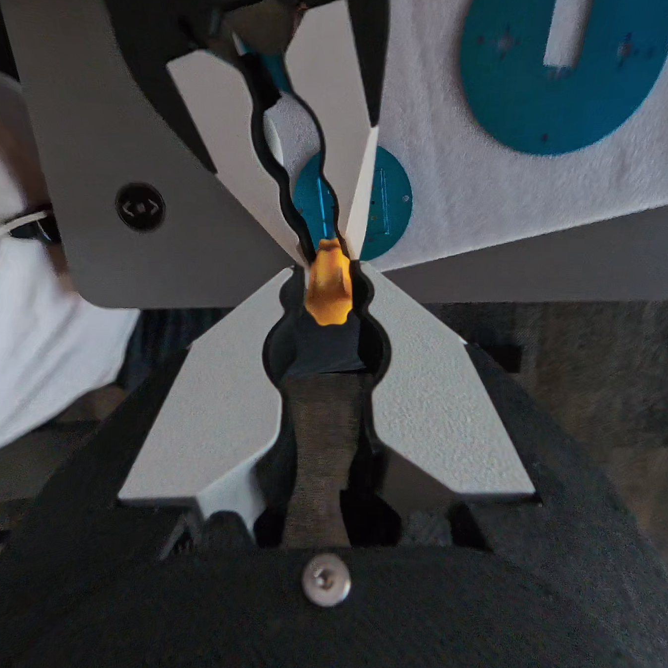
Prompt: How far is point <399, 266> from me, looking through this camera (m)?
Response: 0.283 m

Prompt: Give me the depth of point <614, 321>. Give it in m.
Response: 1.028 m

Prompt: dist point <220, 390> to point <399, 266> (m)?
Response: 0.219 m

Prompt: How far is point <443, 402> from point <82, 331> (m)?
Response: 0.352 m

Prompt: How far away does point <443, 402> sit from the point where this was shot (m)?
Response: 0.082 m

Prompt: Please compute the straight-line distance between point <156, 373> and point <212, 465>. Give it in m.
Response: 0.030 m

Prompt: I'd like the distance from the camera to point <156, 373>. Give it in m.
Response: 0.089 m

